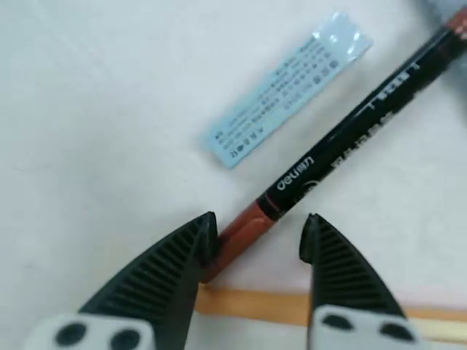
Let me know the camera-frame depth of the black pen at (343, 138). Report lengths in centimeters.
Depth: 10.2 centimeters.

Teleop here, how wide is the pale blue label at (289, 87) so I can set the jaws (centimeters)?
Close to 1.7 centimeters.

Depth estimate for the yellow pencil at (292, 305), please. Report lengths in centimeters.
Around 13.8 centimeters.

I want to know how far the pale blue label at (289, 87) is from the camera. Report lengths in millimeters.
About 124 millimeters.

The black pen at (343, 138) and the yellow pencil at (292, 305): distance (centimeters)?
That's roughly 7.5 centimeters.

